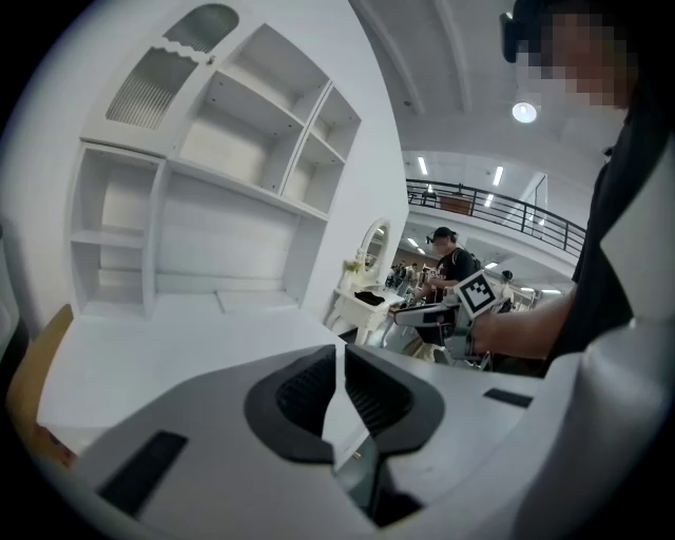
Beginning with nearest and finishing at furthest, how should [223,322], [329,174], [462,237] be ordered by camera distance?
[223,322] < [329,174] < [462,237]

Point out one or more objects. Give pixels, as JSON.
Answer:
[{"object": "person", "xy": [447, 257]}]

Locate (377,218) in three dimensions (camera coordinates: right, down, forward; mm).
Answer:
(418, -551, 1651)

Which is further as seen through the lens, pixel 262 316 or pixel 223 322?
pixel 262 316

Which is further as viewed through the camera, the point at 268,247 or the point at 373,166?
the point at 373,166

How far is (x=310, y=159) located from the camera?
78.2cm

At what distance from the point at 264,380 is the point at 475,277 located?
326 millimetres

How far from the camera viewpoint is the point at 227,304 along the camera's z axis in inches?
24.35

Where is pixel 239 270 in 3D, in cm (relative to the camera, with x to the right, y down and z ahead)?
(-51.7, 0.5, 75.9)

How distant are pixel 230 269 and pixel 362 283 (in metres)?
1.251

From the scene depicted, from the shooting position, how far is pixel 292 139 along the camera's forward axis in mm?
535

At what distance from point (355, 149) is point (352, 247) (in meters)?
0.840

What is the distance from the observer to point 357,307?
1.364 meters

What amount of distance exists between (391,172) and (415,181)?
12.221 feet

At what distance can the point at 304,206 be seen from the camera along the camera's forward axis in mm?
653

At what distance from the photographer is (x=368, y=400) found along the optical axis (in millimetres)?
78

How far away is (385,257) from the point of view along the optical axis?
6.921ft

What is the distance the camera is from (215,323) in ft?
1.614
